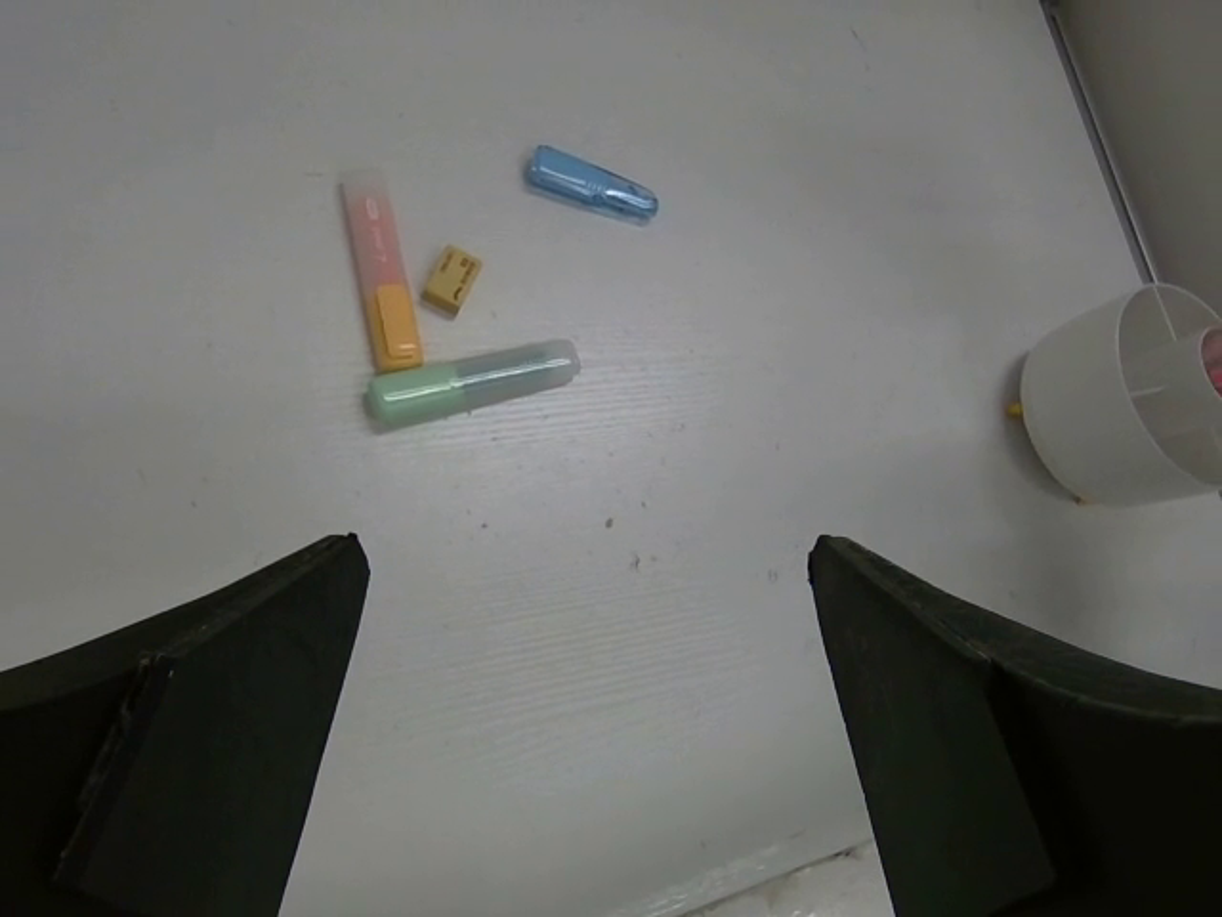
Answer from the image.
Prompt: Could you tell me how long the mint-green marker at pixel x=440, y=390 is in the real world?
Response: 11.8 centimeters

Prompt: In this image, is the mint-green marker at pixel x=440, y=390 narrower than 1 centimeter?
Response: No

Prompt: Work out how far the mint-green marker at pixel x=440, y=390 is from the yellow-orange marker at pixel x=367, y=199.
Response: 11.7 centimeters

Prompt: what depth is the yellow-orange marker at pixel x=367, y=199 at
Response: 40.5 centimeters

